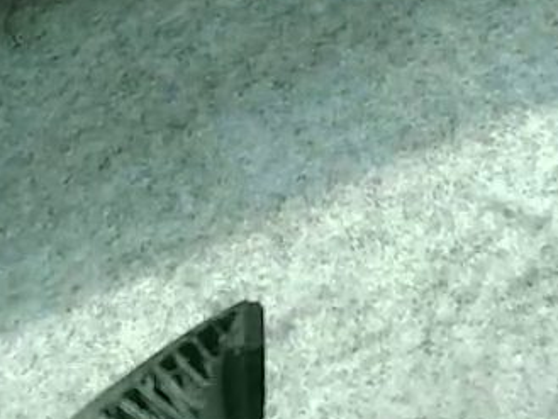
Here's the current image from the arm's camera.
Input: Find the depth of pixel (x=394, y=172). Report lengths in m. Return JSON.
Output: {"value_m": 0.209}
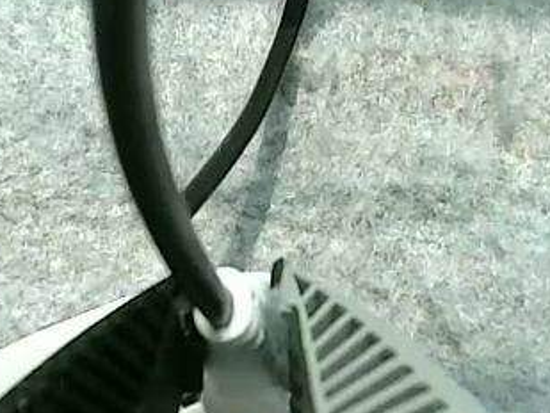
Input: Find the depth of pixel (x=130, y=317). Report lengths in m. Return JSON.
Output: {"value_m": 0.117}
